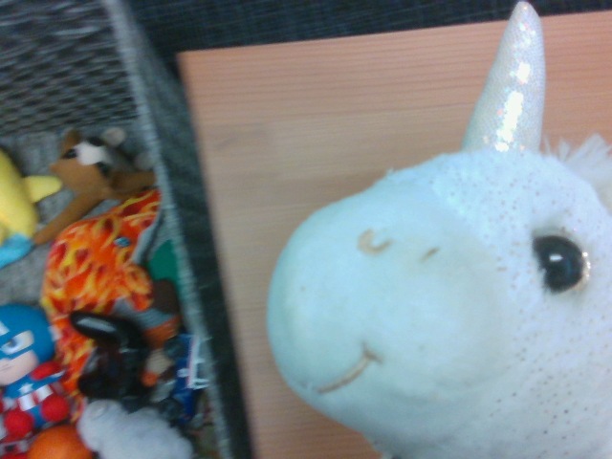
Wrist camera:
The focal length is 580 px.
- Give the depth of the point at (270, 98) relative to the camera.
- 28.5 cm
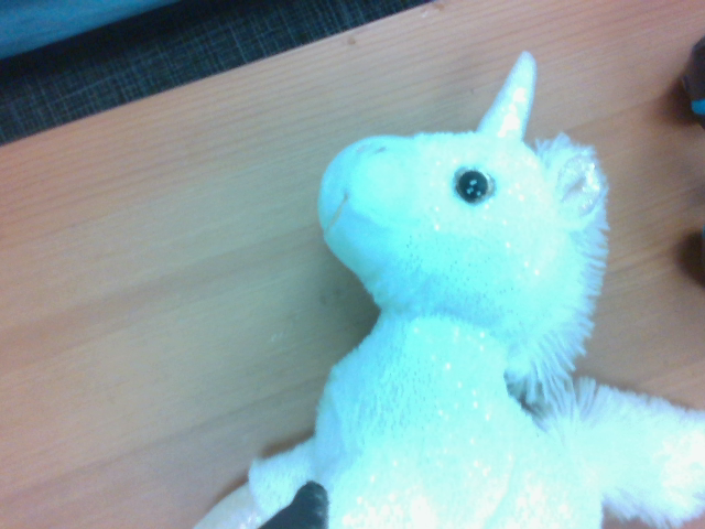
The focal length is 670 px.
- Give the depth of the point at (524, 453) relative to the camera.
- 20.7 cm
